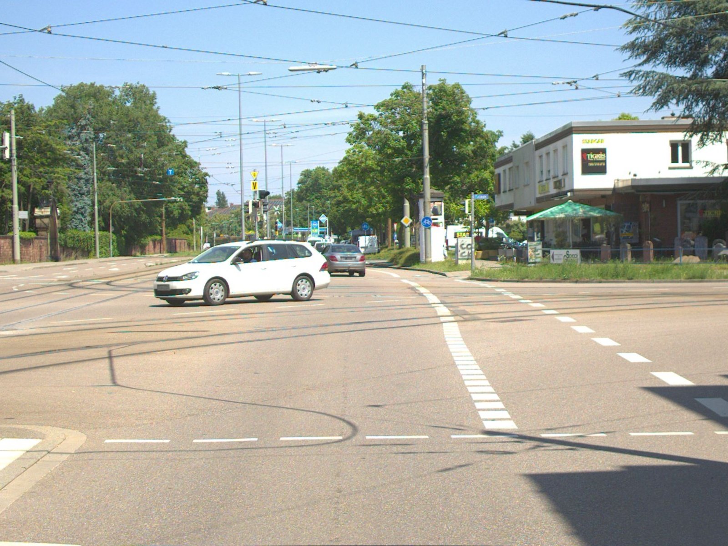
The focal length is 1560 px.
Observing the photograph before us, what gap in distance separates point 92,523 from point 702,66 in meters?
63.9

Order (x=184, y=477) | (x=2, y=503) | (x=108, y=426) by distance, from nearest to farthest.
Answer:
1. (x=2, y=503)
2. (x=184, y=477)
3. (x=108, y=426)

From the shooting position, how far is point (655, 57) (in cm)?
6754

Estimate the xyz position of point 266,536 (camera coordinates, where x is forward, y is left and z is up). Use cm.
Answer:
(811, 51, -136)

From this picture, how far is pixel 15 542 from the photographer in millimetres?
8006

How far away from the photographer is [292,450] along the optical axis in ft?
37.2

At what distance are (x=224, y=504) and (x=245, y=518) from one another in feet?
1.93

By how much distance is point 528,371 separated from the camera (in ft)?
58.4

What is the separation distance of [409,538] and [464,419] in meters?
5.10

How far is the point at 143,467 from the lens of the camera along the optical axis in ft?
34.8

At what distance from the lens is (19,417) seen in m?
13.7

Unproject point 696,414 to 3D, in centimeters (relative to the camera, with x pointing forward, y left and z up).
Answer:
(1338, -286, -121)

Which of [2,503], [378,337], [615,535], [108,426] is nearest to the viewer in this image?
[615,535]

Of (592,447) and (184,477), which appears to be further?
(592,447)

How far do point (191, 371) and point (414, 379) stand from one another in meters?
2.74

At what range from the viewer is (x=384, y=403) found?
571 inches

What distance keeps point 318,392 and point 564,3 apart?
1368 cm

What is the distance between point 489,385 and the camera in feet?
52.5

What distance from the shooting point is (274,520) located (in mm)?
8623

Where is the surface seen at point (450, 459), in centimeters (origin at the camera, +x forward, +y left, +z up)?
(1081, -60, -129)

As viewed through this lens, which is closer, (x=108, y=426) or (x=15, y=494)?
(x=15, y=494)

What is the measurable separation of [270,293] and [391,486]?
88.6 ft

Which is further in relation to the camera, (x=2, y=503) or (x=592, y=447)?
(x=592, y=447)
